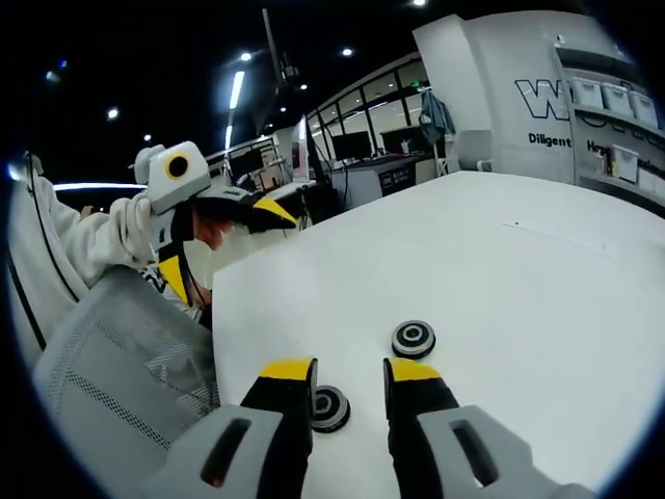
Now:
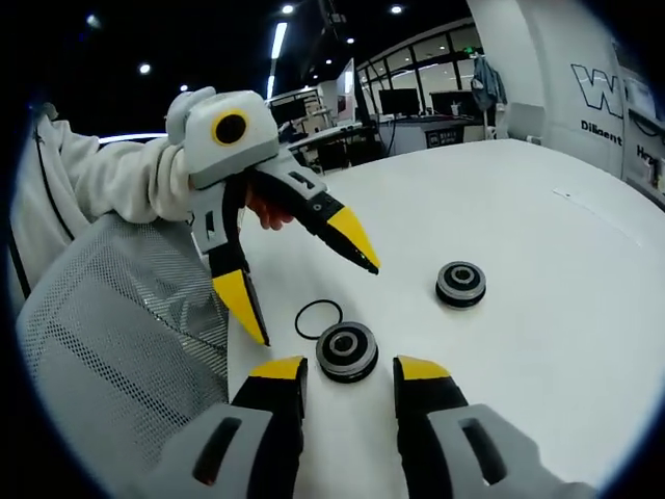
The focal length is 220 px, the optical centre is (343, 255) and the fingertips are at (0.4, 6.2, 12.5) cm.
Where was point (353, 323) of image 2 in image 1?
[326, 386]
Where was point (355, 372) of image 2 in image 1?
[332, 425]
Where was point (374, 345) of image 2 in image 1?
[345, 401]
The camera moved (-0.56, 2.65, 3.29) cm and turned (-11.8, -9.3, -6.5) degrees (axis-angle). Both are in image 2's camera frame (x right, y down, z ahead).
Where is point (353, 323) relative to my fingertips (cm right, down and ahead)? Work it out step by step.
In image 1: (326, 386)
Lens distortion: too large to triangulate
Estimated depth ≈ 15.1 cm
Right of the camera ≈ 0.7 cm
Down from the camera ≈ 4.9 cm
From the fingertips = (right, down, depth) - fingertips = (0.7, 4.9, 15.1) - (0.4, 6.2, 12.5) = (0.3, -1.3, 2.6) cm
Between the fingers? no
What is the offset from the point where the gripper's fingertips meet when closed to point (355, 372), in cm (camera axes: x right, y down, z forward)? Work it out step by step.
In image 1: (332, 425)
Lens distortion: too large to triangulate
Estimated depth ≈ 12.4 cm
Right of the camera ≈ 0.7 cm
Down from the camera ≈ 7.4 cm
From the fingertips = (right, down, depth) - fingertips = (0.7, 7.4, 12.4) - (0.4, 6.2, 12.5) = (0.3, 1.2, -0.1) cm
Between the fingers? maybe
